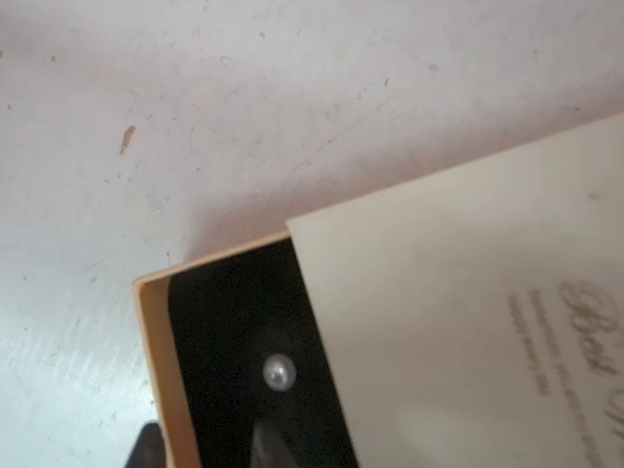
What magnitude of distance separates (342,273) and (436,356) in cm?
2.5

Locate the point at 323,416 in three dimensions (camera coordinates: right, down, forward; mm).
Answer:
(1, 40, 131)

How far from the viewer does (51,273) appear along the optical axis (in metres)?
0.17

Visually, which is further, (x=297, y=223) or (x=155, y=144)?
(x=155, y=144)

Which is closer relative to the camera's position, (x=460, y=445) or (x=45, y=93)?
(x=460, y=445)

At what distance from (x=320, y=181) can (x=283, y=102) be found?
0.03 meters

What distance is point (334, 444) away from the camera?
0.13 m

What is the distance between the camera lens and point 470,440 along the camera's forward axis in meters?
0.12

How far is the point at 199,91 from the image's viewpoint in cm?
16.0

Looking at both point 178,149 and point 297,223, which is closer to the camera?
point 297,223

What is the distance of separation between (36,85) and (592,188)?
0.17 metres

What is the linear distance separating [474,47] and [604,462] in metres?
0.10

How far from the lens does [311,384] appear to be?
0.13 meters

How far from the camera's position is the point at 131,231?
16.5 cm

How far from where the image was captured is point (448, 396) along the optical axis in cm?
11.8

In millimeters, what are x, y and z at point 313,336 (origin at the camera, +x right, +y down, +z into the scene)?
(-1, 23, 131)

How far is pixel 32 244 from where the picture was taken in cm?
17.1

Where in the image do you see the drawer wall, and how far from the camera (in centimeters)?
(152, 331), 13.1 centimeters
